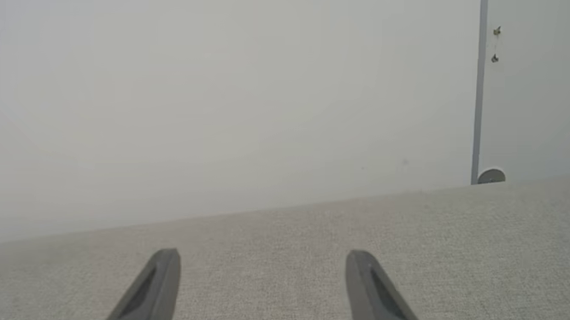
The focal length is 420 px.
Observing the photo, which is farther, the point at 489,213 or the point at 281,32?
the point at 281,32

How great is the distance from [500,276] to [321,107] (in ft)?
1.253

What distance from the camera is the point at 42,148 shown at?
65.1 cm

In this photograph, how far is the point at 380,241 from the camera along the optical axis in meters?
0.387

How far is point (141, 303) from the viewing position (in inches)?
3.39

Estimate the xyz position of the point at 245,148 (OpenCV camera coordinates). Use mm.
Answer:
(-63, -18, 667)

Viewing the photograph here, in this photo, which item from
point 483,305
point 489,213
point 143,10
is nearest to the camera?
point 483,305

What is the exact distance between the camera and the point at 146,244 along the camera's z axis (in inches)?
17.59

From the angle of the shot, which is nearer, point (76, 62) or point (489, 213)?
point (489, 213)

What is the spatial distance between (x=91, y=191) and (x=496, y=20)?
2.182 feet

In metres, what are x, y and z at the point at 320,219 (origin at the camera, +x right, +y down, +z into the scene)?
(0.037, 0.064, 0.449)

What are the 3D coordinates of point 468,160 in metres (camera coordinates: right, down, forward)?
(0.287, 0.001, 0.686)

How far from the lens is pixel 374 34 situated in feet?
1.999

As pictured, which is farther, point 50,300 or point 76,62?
point 76,62

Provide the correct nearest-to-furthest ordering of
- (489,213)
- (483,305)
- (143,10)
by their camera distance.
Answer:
1. (483,305)
2. (489,213)
3. (143,10)

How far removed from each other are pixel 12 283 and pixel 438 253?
0.416 meters

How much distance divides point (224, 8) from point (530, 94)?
0.466 meters

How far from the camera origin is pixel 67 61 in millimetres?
601

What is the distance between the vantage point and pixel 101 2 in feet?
1.877

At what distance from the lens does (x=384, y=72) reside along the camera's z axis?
0.632 meters

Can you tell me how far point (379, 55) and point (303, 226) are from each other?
307 millimetres

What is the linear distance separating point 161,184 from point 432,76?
45.0 cm

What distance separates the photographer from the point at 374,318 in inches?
3.30
